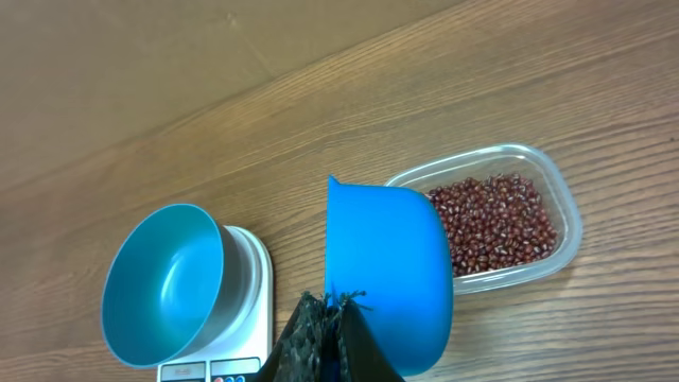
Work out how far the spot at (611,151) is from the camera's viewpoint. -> About 13.0 inches
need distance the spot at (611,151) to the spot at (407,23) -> About 12.4 inches
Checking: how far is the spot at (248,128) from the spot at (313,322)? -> About 20.1 inches
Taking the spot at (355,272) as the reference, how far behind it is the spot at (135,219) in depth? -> About 18.6 inches
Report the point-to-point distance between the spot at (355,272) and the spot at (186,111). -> About 24.3 inches
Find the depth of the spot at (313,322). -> About 2.9 inches
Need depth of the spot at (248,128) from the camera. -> About 21.7 inches
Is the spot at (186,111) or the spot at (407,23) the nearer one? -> The spot at (407,23)
